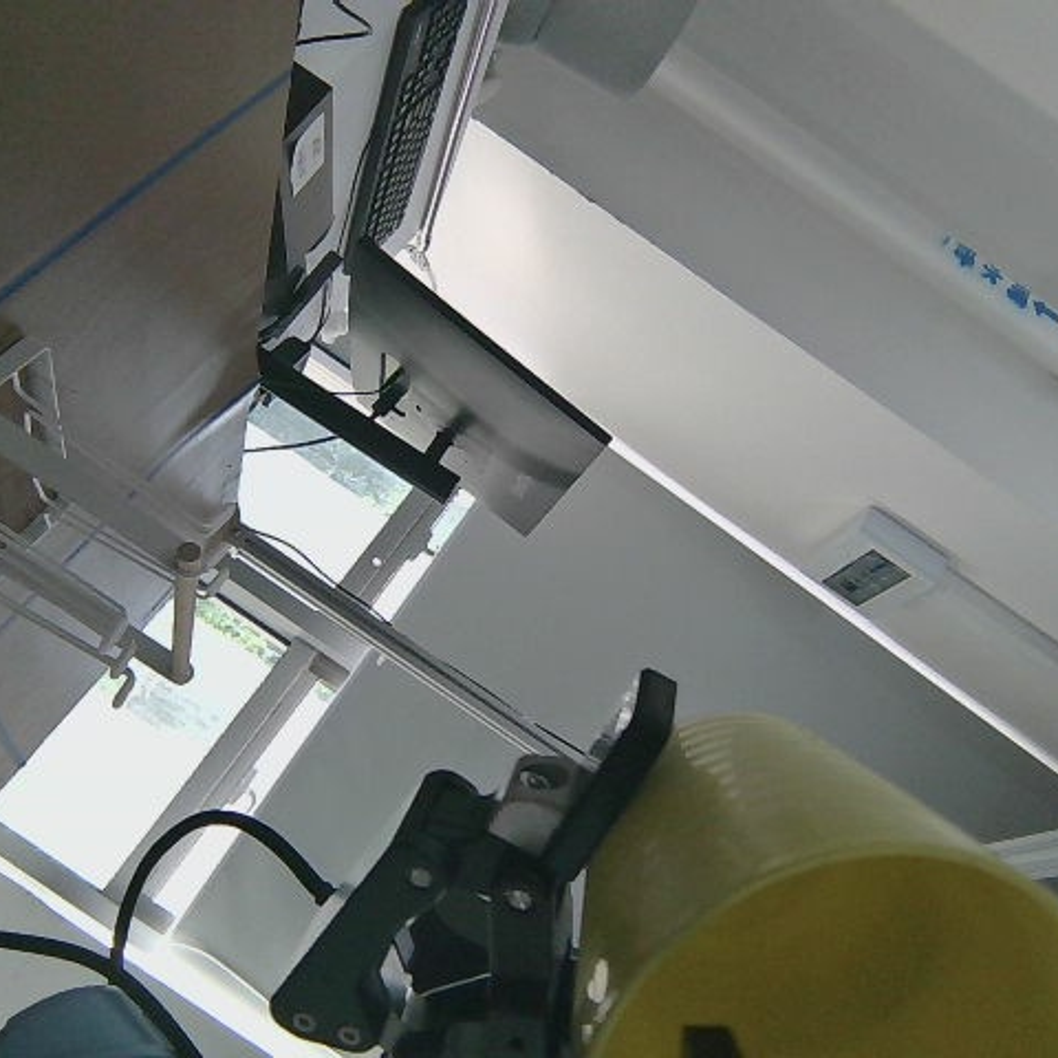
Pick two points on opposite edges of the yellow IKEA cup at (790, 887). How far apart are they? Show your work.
Real size ~ 9.3 cm
Endpoints: (587, 887), (1041, 887)
Size in pixels = 1041 - 587 = 454 px
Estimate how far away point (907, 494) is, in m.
2.495
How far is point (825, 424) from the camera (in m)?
2.459
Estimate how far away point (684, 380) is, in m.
2.623
